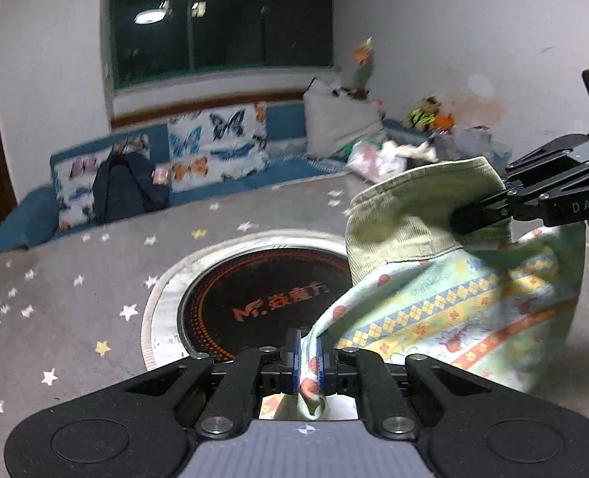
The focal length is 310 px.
(1) What's the camera depth reading for the spot at <309, 22> (feet)? Number only.
Solution: 8
(2) How much distance lies between the spot at <484, 131> and the spot at <175, 202>, point to point (feet)? Number only.
Solution: 6
(3) how far away is the spot at <309, 22> from the spot at <479, 135>
Give it in feet. Number only.
Solution: 7
(4) In this picture, how far from the camera is the spot at <484, 131> (feet)? Number only.
Solution: 5
(5) Camera-to-spot at <145, 127> range (feet)? Number only.
Solution: 5
(6) What's the distance from my viewpoint to the spot at <175, 202> (feet)? Number only.
Solution: 5
(7) Distance of the spot at <198, 196> from the lens (feet)? Number only.
Solution: 5
